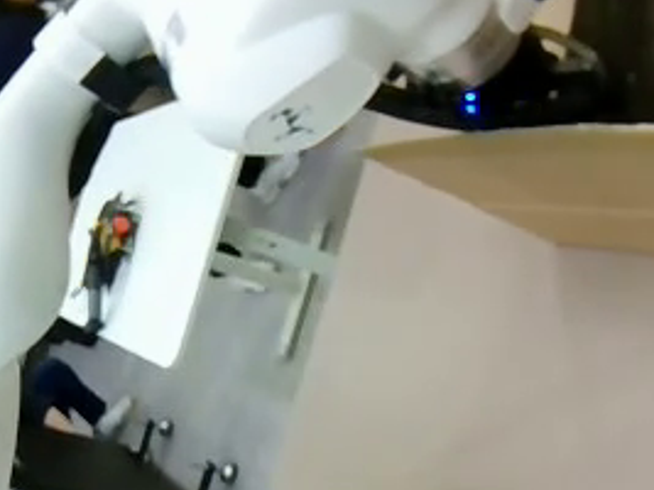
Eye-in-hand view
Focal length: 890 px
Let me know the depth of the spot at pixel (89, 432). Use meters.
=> 3.722 m.
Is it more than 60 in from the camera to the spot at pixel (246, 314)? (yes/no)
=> Yes.
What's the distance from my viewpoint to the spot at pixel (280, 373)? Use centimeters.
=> 286.8 cm.
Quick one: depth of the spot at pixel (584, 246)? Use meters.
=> 0.739 m.
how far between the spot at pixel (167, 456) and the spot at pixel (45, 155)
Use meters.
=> 3.070 m.
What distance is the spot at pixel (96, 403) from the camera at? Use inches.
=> 143.7 in.
